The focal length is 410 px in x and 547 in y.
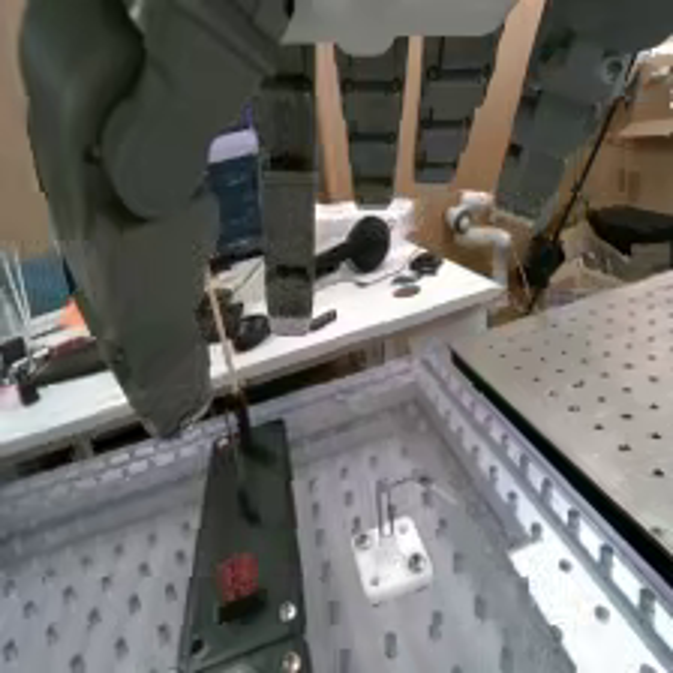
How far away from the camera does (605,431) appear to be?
298 millimetres

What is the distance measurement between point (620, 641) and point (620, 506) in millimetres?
76

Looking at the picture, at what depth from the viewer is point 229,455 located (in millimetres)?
357

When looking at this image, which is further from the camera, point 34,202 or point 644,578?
point 34,202

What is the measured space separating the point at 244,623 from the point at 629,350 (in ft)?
1.22

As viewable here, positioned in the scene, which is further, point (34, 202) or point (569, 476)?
point (34, 202)

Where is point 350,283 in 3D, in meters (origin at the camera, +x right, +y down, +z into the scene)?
(0.022, -0.092, 0.980)

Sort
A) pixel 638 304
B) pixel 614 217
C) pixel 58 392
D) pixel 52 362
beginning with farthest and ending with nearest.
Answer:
1. pixel 614 217
2. pixel 52 362
3. pixel 58 392
4. pixel 638 304

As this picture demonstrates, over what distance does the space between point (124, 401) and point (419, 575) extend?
61.8 cm

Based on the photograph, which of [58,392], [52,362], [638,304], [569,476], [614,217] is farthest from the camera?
[614,217]

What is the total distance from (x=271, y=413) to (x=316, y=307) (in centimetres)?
47.1

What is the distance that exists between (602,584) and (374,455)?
16.6 centimetres

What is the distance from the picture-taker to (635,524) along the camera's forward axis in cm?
23.3

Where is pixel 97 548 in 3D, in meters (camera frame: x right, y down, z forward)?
(-0.183, 0.121, 0.308)

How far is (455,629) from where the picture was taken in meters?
0.20

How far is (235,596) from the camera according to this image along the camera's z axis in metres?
0.23

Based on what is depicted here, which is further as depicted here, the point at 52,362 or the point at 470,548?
the point at 52,362

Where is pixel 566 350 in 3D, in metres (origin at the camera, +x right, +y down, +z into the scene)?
(0.222, 0.011, 0.403)

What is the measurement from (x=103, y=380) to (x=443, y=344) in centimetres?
66.2

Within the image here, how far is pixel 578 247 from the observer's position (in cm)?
241.4

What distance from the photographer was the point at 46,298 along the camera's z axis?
214.9 cm

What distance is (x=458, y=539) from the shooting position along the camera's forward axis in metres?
0.25

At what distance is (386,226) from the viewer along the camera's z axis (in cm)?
103.6
